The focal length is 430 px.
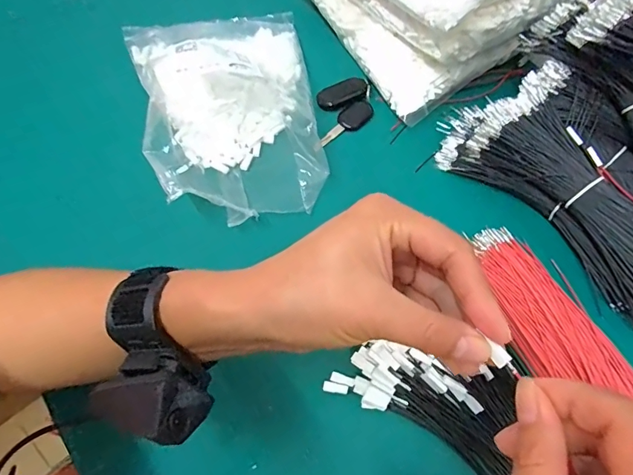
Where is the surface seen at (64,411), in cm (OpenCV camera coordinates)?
(-16.4, 11.4, 29.8)

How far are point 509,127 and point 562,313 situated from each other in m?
0.170

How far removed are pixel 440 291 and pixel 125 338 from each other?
168mm

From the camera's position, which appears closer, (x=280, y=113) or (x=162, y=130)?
(x=162, y=130)

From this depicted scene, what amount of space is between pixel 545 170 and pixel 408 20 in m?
0.193

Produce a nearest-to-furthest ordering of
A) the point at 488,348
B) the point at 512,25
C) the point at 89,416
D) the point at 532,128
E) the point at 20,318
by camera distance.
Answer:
the point at 488,348, the point at 20,318, the point at 89,416, the point at 532,128, the point at 512,25

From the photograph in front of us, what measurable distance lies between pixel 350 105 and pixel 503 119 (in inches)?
6.50

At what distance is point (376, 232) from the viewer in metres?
0.196

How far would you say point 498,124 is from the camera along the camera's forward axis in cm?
37.7

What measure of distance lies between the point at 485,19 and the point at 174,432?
414 mm

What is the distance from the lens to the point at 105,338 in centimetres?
26.3

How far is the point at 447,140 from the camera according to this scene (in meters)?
0.420

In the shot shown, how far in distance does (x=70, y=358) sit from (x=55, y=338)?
15mm

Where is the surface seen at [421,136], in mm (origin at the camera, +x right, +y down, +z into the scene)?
(113, -108, 447)

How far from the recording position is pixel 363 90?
18.27 inches

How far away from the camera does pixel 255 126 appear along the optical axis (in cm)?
44.5

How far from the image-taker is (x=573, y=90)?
38.1 cm

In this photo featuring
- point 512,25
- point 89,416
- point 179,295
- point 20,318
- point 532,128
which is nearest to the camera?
point 179,295

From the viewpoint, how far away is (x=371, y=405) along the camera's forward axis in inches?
12.91

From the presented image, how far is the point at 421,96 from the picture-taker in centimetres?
44.4

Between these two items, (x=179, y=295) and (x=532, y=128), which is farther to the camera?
(x=532, y=128)

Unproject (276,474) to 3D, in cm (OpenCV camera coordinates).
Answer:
(-2.9, 17.7, 32.2)
